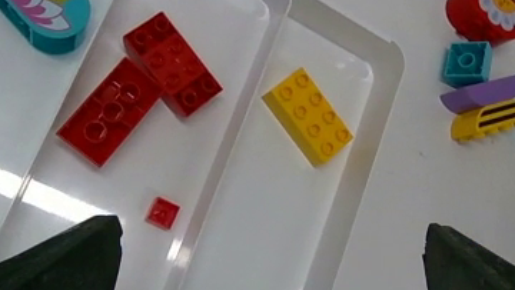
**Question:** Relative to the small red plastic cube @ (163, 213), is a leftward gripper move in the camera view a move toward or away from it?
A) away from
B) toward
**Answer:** B)

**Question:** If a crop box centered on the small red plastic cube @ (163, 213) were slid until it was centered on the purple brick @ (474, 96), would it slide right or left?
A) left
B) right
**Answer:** B)

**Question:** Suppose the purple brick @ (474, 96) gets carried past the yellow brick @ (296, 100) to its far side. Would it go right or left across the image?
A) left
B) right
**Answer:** A)

